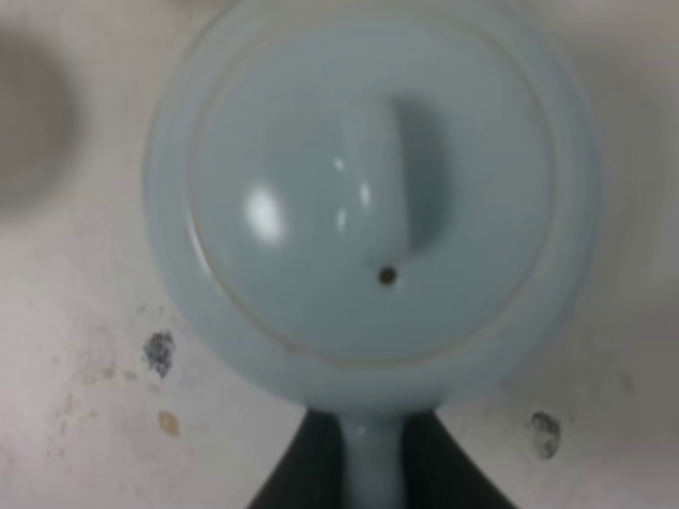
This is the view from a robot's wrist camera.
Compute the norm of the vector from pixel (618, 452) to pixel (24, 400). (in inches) 6.6
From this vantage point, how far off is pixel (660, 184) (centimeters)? 18.1
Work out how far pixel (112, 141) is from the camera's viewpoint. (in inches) 7.3
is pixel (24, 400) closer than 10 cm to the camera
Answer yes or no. no
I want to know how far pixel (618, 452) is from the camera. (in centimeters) 18.0
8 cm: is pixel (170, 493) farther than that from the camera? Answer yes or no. yes
